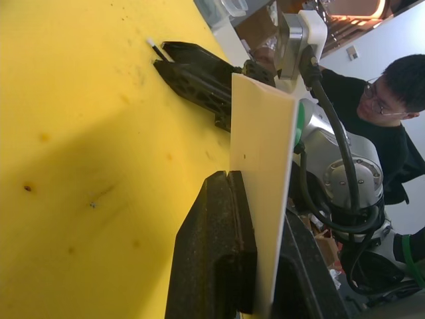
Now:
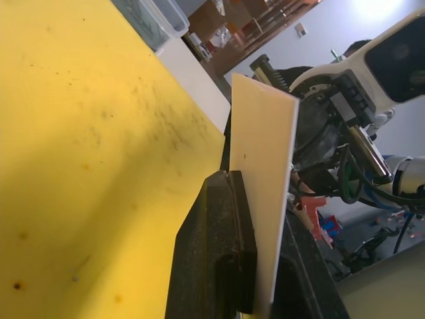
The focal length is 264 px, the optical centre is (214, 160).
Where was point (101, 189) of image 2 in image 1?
[137, 127]
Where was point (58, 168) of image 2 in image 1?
[96, 89]
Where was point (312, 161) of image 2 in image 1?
moved
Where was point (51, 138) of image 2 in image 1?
[94, 59]
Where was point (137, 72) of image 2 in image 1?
[189, 37]
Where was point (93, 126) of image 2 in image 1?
[139, 66]
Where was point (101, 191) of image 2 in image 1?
[137, 129]
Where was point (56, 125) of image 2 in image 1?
[102, 50]
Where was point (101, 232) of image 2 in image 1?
[130, 168]
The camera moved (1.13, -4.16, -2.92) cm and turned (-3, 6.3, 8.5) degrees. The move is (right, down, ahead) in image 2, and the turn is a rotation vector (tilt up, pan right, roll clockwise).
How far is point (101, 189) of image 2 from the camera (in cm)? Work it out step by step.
In image 1: (137, 127)
Lens distortion: small
With the camera's turn undone = (137, 127) rotated by (3, -6.3, -8.5) degrees = (98, 126)
Parallax in y = 126 − 189 = -63 px
Pixels from centre = 126 − 160 = -34 px
Depth = (focal length × move down − pixels from centre × move ahead) ÷ parallax = (264 × (-4.16) − (-34) × (-2.92)) ÷ (-63) = (-1098.24 − 99.28) ÷ (-63) = -1197.52 ÷ (-63) = 19.0 cm
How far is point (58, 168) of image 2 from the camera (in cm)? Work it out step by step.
In image 1: (96, 89)
Lens distortion: small
With the camera's turn undone = (96, 89) rotated by (3, -6.3, -8.5) degrees = (46, 91)
Parallax in y = 91 − 168 = -77 px
Pixels from centre = 91 − 160 = -69 px
Depth = (focal length × move down − pixels from centre × move ahead) ÷ parallax = (264 × (-4.16) − (-69) × (-2.92)) ÷ (-77) = (-1098.24 − 201.48) ÷ (-77) = -1299.72 ÷ (-77) = 16.9 cm
